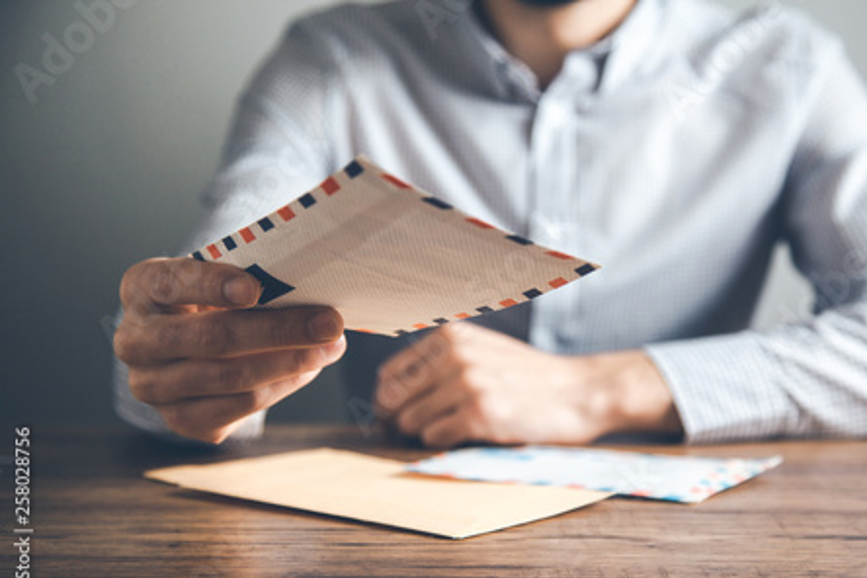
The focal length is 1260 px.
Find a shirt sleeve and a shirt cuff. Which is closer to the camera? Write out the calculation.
Shirt sleeve: pixel (262, 170), depth: about 77.3 cm
Shirt cuff: pixel (159, 422), depth: about 62.8 cm
Depths: 62.8 < 77.3
Closer: shirt cuff
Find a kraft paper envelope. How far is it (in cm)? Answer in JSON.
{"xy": [379, 493], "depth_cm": 50.0}
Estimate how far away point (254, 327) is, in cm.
46.4
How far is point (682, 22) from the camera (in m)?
0.846
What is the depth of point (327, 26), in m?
0.850
